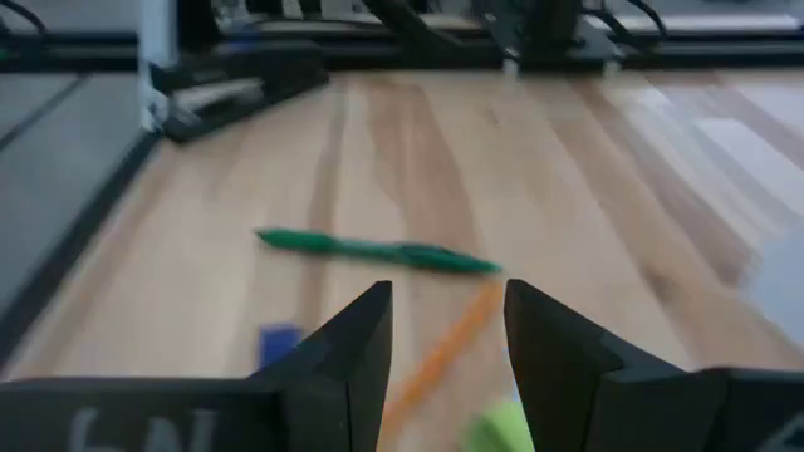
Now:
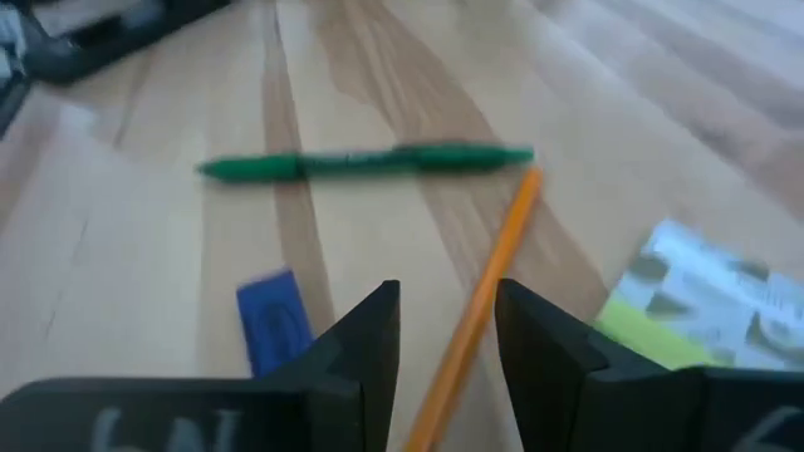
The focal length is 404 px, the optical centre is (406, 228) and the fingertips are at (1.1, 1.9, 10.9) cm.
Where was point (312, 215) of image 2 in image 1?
[325, 286]
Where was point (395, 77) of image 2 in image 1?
[421, 180]
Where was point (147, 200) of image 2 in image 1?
[217, 249]
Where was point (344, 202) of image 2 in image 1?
[351, 281]
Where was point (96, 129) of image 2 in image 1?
[196, 184]
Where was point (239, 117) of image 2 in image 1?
[294, 193]
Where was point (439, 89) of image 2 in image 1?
[450, 198]
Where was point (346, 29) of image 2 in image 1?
[395, 128]
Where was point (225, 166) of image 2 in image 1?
[274, 236]
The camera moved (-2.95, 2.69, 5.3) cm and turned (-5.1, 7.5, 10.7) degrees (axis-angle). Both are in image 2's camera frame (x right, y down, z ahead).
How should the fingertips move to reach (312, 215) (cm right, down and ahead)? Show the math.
Same point in image 1: (325, 286)
Lens distortion: small
Corrected for the turn = (325, 286) rotated by (5.1, -7.5, -10.7) degrees = (279, 270)
Disparity in y = 270 - 215 = 55 px
Pixels from centre = 270 - 228 = 42 px
Depth = (focal length · move down - pixels from centre · move ahead) / disparity = (404 · 2.69 - 42 · 5.3) / 55 = (1086.76 - 222.6) / 55 = 864.16 / 55 = 15.7 cm
Right of the camera = (x - centre x) · depth / focal length = (312 - 406) · 15.7 / 404 = -3.7 cm
Down from the camera = (y - centre y) · depth / focal length = (215 - 228) · 15.7 / 404 = -0.5 cm
From the fingertips = (right, down, depth) - fingertips = (-3.7, -0.5, 15.7) - (1.1, 1.9, 10.9) = (-4.8, -2.4, 4.8) cm
Is that point where the fingertips would close? no
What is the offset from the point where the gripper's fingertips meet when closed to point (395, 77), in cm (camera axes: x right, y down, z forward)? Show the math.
Same point in image 1: (421, 180)
Lens distortion: small
Corrected for the turn = (421, 180) rotated by (5.1, -7.5, -10.7) degrees = (355, 146)
Disparity in y = 146 - 77 = 69 px
Pixels from centre = 146 - 228 = -82 px
Depth = (focal length · move down - pixels from centre · move ahead) / disparity = (404 · 2.69 - (-82) · 5.3) / 69 = (1086.76 - (-434.6)) / 69 = 1521.36 / 69 = 22.0 cm
Right of the camera = (x - centre x) · depth / focal length = (395 - 406) · 22.0 / 404 = -0.6 cm
Down from the camera = (y - centre y) · depth / focal length = (77 - 228) · 22.0 / 404 = -8.2 cm
From the fingertips = (right, down, depth) - fingertips = (-0.6, -8.2, 22.0) - (1.1, 1.9, 10.9) = (-1.7, -10.1, 11.1) cm
Is that point where the fingertips would close? no
